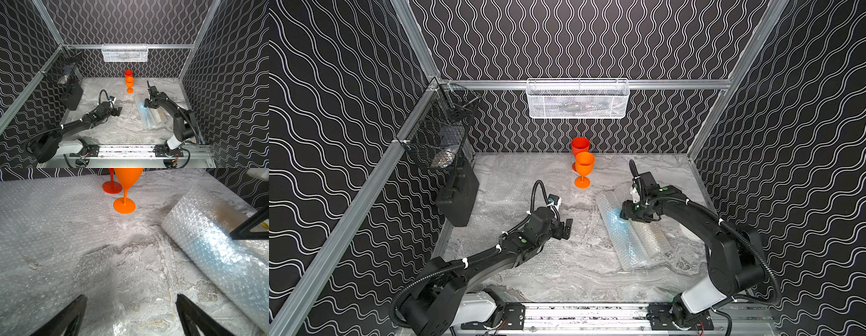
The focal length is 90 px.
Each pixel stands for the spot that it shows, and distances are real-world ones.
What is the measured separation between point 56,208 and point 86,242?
5.74 inches

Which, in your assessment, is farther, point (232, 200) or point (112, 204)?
point (232, 200)

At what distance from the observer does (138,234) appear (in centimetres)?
27.3

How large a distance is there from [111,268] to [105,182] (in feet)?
1.059

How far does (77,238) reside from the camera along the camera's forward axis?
9.44 inches

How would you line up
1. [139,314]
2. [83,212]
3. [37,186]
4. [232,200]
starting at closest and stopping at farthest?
[139,314] < [83,212] < [37,186] < [232,200]

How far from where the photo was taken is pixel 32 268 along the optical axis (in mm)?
195

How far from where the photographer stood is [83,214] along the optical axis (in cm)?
27.7

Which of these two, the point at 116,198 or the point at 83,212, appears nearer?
the point at 83,212

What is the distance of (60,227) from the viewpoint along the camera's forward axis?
0.247 metres

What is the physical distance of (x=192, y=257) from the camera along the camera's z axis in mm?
240

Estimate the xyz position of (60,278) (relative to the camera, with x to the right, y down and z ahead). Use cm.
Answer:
(-15.0, 5.8, 19.3)

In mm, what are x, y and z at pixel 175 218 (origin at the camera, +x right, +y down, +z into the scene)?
(106, -70, 232)

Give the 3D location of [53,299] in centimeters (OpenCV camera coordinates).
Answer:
(-14.8, 9.0, 17.6)

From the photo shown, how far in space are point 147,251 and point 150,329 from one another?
0.510 feet

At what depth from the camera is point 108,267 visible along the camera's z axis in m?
0.216

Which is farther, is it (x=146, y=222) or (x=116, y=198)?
(x=116, y=198)

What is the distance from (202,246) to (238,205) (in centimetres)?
42.6

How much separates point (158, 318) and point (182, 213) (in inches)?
8.63

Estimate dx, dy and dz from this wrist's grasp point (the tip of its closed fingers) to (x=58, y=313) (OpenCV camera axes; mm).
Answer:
(-55, -5, -25)

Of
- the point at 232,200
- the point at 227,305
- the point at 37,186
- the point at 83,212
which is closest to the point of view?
the point at 227,305

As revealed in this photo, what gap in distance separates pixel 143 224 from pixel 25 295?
0.302 meters

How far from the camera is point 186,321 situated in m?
0.083

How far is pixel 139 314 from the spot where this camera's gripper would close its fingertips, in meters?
0.113

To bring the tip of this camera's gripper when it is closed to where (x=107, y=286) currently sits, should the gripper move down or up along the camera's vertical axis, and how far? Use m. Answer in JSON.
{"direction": "down", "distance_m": 0.025}

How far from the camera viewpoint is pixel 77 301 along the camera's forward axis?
8.3cm

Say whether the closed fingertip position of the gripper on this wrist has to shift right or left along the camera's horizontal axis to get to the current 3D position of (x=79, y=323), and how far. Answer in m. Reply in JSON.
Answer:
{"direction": "left", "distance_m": 0.049}
